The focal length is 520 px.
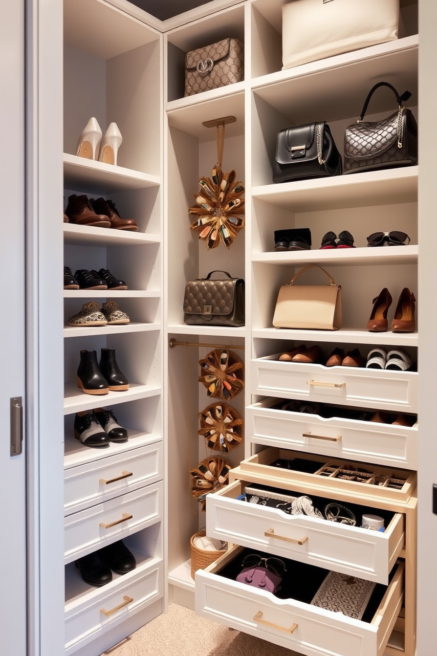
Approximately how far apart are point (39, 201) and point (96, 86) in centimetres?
137

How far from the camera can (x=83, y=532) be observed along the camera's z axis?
6.21 feet

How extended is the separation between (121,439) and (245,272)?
849 millimetres

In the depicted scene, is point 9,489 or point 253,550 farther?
point 253,550

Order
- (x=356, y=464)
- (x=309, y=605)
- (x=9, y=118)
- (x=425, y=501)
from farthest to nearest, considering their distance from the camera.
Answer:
(x=356, y=464) → (x=309, y=605) → (x=9, y=118) → (x=425, y=501)

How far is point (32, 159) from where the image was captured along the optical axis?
130cm

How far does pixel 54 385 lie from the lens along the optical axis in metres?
1.35

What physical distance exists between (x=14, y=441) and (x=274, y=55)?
188 centimetres

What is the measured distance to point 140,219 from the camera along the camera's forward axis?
2.34 m

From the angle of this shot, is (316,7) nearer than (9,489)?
No

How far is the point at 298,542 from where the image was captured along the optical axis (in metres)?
1.70

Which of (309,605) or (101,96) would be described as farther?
(101,96)

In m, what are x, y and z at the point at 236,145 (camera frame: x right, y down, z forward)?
(0.09, -0.89, 2.54)

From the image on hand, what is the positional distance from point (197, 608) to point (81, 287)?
1.26 metres

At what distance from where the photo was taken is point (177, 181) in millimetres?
2392

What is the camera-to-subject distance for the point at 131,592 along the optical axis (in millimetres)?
2094

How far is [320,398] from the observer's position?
1.90 metres

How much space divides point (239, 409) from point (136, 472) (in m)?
0.64

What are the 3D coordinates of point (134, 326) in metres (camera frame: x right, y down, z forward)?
(-0.35, -0.01, 2.16)

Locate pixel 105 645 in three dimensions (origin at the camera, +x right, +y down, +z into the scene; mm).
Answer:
(-438, 1231, 2002)

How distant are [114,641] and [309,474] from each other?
1030mm

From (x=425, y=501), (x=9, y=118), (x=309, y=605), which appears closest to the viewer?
(x=425, y=501)

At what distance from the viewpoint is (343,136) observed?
2327 mm
